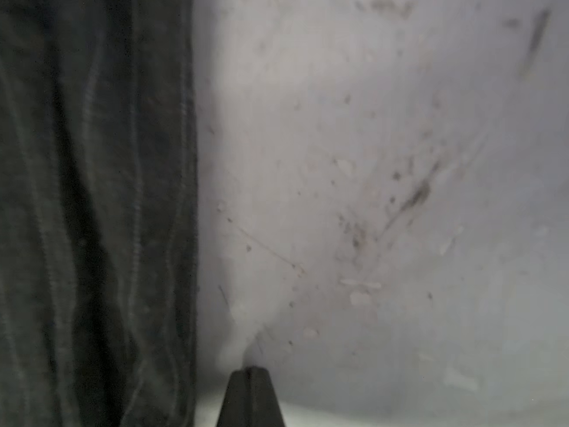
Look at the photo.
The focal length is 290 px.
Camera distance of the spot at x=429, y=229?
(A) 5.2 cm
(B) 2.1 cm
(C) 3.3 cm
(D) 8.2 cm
D
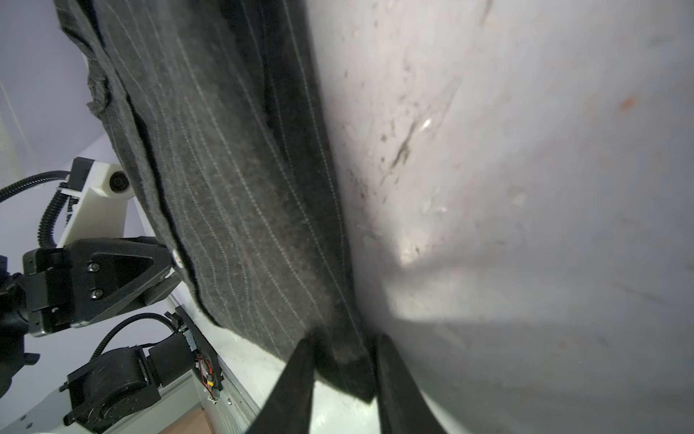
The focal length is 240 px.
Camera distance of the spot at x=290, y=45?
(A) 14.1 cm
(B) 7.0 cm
B
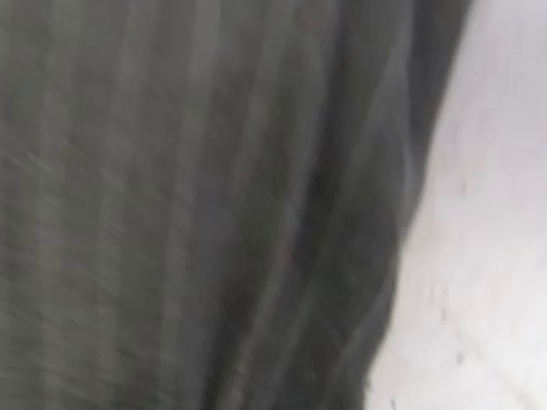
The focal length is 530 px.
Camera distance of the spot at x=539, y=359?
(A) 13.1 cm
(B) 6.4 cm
A
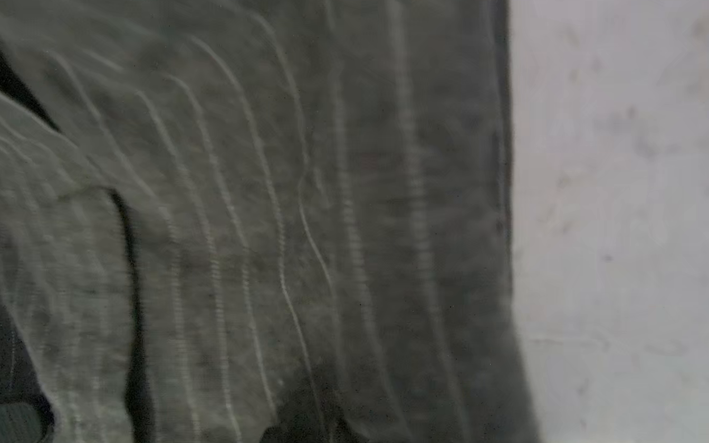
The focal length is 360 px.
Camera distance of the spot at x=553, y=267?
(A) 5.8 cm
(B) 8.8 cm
B
